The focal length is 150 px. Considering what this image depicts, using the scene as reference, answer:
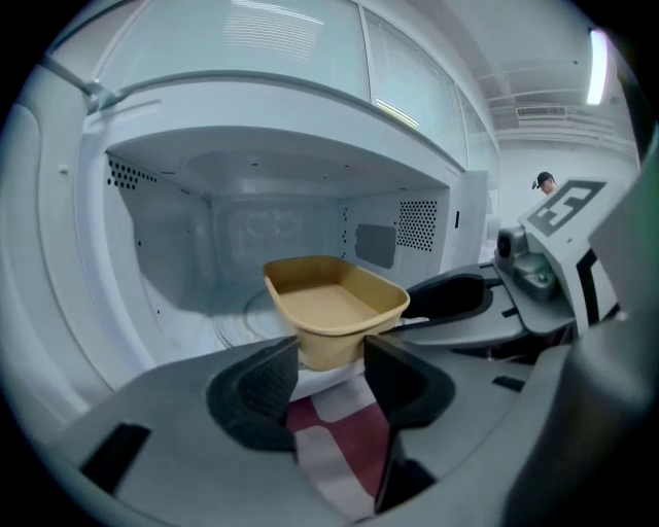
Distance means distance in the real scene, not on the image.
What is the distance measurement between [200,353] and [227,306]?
106 mm

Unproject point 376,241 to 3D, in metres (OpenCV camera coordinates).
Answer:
(0.082, -0.039, 0.271)

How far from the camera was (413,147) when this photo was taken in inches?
4.03

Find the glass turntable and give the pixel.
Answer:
(242, 315)

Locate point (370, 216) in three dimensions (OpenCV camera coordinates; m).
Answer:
(0.074, -0.087, 0.278)

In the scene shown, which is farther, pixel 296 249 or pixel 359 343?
pixel 296 249

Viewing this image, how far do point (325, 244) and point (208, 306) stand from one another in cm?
29.0

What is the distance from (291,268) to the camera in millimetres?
181

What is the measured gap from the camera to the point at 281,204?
322mm

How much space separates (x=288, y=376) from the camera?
0.254 feet

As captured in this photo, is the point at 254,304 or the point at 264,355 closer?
the point at 264,355

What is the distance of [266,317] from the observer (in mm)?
205

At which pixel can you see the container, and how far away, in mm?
(335, 305), 158 mm

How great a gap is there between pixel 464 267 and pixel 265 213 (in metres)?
0.350

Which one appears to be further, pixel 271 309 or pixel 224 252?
pixel 224 252

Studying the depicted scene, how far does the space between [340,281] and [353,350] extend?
10.1 cm

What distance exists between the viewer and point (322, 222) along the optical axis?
1.241ft

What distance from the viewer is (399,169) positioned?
11.5cm

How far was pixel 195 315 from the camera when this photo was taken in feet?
0.519
